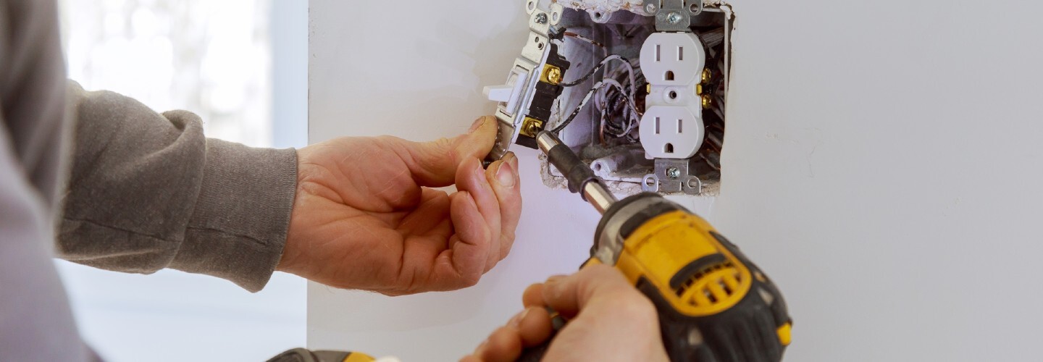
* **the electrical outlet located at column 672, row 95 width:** 1.1 inches
